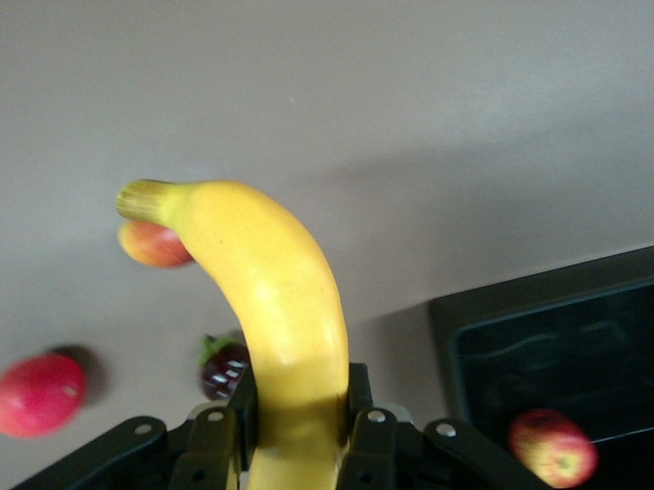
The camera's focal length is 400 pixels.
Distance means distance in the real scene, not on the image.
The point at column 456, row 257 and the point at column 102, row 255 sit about 37.1 cm from each other.
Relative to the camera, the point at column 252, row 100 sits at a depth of 38.7 cm.
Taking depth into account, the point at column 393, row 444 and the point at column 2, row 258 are 46.6 cm apart.
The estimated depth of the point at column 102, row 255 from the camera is 40.8 cm.
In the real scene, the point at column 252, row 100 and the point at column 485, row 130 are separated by 23.6 cm, point to point.
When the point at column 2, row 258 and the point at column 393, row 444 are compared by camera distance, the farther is the point at column 2, row 258.
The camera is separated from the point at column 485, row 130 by 40.2 cm.
